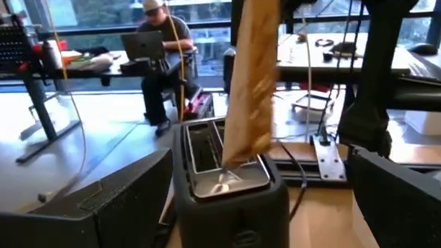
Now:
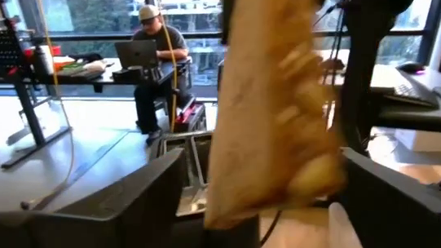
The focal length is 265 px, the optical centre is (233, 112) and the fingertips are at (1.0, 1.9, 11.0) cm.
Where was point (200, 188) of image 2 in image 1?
[227, 169]
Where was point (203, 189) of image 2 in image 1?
[230, 170]
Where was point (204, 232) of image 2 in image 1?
[239, 210]
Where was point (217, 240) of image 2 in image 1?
[250, 218]
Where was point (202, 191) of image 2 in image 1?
[230, 172]
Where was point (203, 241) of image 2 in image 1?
[238, 218]
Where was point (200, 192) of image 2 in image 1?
[229, 172]
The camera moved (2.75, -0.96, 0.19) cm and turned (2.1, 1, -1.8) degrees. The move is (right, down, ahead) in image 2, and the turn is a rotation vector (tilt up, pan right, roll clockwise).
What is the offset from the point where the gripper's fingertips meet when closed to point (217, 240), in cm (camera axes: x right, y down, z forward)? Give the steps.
Same point in image 1: (250, 218)
Lens distortion: small
Without the rotation = (250, 218) rotated by (-2.1, -1, 1.8) degrees = (242, 230)
Disparity in x = 242 − 217 = 25 px
Pixels from centre = 242 − 233 = 9 px
Depth = (focal length × move right − pixels from centre × move ahead) / disparity = (265 × 2.75 − 9 × 0.19) / 25 = (728.75 − 1.71) / 25 = 727.04 / 25 = 29.1 cm
Right of the camera ≈ -1.8 cm
Down from the camera ≈ 14.2 cm
Offset = (right, down, depth) − fingertips = (-1.8, 14.2, 29.1) − (1.0, 1.9, 11.0) = (-2.8, 12.3, 18.1) cm
Between the fingers? no
